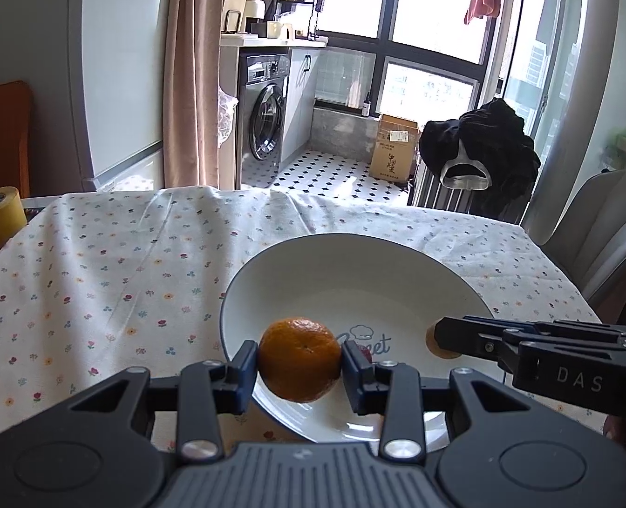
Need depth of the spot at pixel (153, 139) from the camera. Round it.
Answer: Around 0.99 m.
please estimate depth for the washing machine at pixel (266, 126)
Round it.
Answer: 1.79 m, roughly.
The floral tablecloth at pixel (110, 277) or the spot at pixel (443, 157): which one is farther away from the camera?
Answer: I'd go with the spot at pixel (443, 157).
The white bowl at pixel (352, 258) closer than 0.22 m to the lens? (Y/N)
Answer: N
